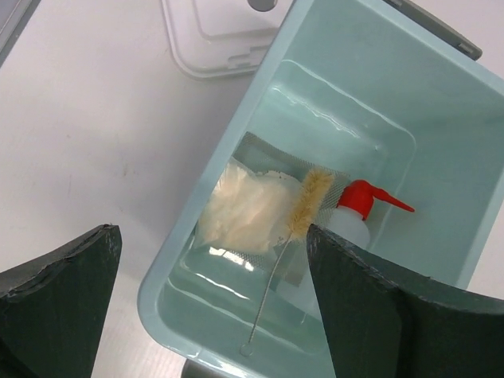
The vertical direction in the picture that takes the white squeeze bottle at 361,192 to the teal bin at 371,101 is up.
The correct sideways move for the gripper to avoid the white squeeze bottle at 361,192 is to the left.
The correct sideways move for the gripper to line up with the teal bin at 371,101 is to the right.
